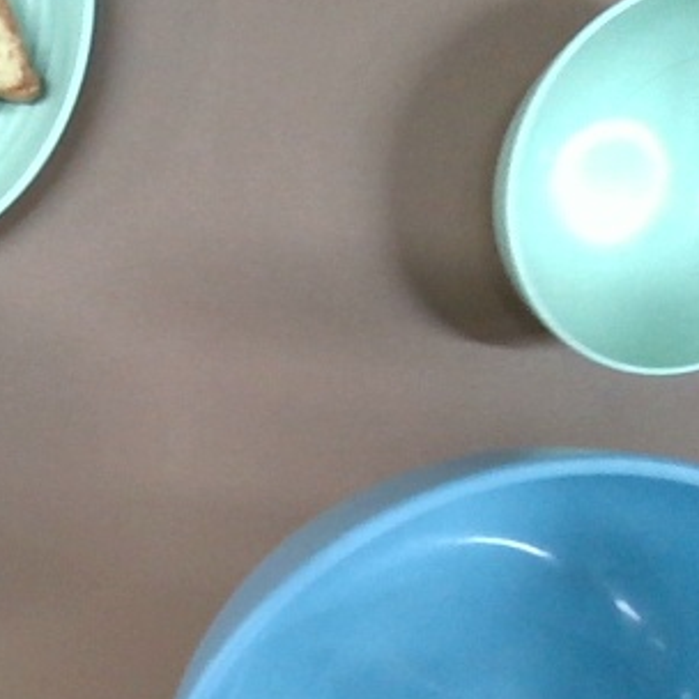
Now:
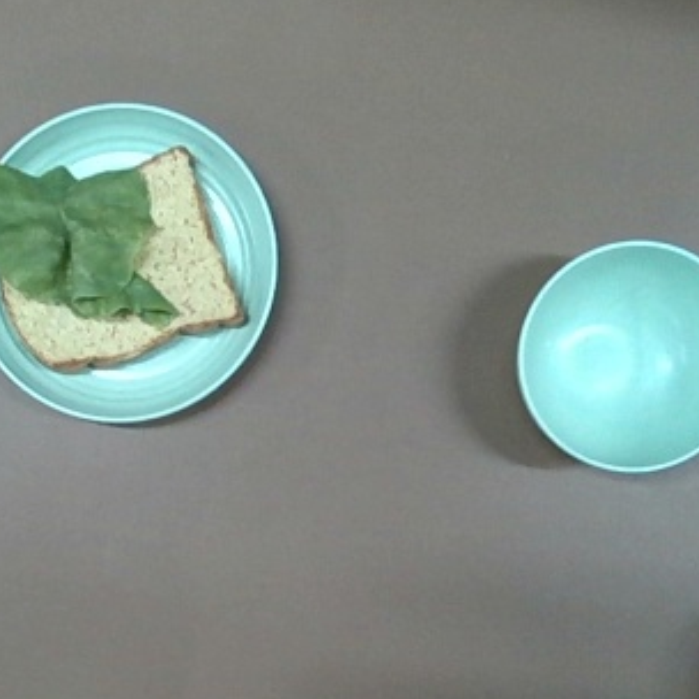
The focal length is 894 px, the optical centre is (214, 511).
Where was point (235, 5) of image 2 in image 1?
out of view
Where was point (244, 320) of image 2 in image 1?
[40, 92]
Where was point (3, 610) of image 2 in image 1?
out of view
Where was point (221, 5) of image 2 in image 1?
out of view
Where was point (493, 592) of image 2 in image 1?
hidden
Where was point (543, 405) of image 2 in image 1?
[528, 258]
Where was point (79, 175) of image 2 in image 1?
out of view
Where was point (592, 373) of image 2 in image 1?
[598, 202]
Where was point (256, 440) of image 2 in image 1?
[70, 302]
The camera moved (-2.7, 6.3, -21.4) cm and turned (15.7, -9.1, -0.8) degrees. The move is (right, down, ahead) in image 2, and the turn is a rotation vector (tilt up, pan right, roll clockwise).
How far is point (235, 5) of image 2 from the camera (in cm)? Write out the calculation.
Same point in image 1: out of view, so can't triangulate
Depth ≈ 57.1 cm
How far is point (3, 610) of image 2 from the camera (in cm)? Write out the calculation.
Same point in image 1: out of view, so can't triangulate
Depth ≈ 60.1 cm
